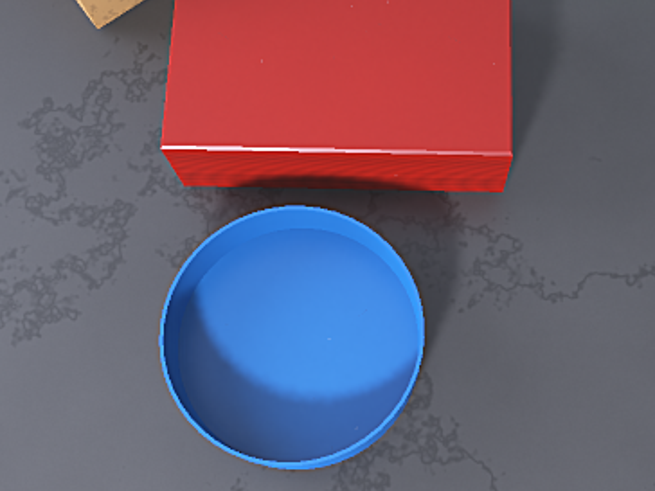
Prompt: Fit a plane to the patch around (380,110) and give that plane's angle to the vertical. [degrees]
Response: Around 90°.

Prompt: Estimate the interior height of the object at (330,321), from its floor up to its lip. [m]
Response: Around 0.018 m.

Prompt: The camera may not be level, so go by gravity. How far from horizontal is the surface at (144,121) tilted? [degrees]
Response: Around 0°.

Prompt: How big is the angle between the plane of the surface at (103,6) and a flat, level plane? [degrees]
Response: Around 90°.

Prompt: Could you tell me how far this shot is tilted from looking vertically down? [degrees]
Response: Around 17°.

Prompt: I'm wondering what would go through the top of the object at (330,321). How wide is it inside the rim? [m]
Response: Around 0.078 m.

